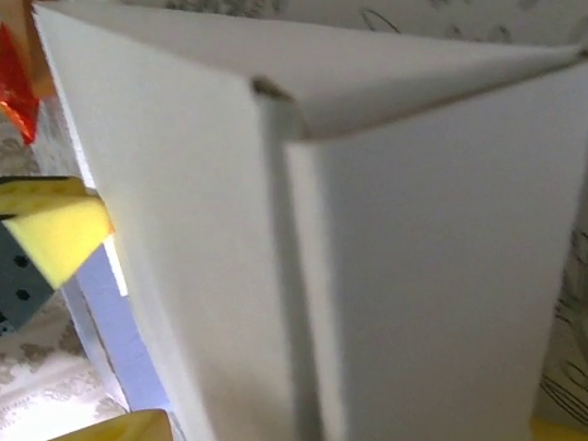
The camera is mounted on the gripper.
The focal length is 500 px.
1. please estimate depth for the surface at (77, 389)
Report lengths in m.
0.769 m
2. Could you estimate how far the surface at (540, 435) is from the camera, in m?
0.073 m
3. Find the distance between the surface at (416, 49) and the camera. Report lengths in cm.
5.4 cm
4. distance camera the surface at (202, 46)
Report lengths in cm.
6.7 cm
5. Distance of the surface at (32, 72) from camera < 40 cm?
Yes
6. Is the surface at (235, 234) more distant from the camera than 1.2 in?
Yes
